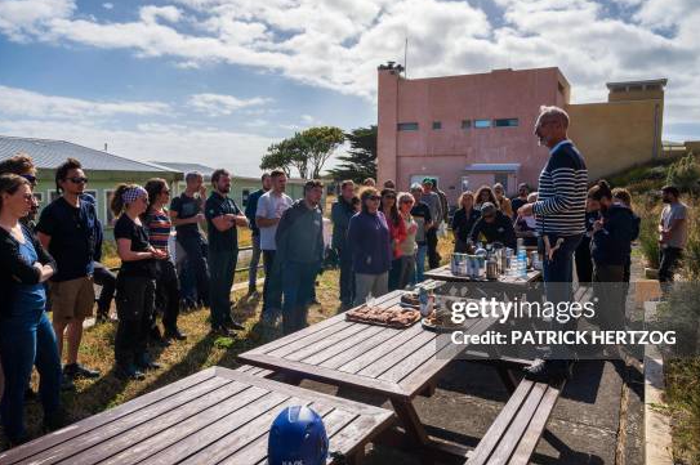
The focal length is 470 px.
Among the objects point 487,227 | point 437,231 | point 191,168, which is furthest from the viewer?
point 191,168

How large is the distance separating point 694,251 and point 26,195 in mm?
6728

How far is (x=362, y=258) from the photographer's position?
5.42 meters

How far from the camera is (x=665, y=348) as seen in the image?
4.53 metres

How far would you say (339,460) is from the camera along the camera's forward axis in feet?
6.06

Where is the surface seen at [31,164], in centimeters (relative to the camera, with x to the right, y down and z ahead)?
(-257, -55, 391)

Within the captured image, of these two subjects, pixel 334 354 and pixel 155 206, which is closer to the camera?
pixel 334 354

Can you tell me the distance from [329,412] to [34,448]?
1.19 m

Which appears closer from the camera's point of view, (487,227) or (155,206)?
(155,206)

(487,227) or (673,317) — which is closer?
(673,317)

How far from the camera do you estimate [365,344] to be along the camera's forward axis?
3.21 metres

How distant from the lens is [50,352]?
3.42m

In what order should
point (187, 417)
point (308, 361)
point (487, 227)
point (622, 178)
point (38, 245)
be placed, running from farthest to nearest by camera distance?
point (622, 178) > point (487, 227) > point (38, 245) > point (308, 361) > point (187, 417)

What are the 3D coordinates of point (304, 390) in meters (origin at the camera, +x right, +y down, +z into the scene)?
(-0.24, 0.83, 2.49)

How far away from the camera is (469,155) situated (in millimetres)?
30328

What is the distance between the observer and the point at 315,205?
5.62m

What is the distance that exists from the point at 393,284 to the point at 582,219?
3953 mm

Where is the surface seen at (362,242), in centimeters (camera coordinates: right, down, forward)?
(15, 12, 541)

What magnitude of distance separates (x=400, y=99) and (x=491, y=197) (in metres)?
26.0

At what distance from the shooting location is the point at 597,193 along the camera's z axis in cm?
605

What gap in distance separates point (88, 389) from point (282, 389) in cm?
262

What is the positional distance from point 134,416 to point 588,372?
4.22 m

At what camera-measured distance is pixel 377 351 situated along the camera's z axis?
308cm
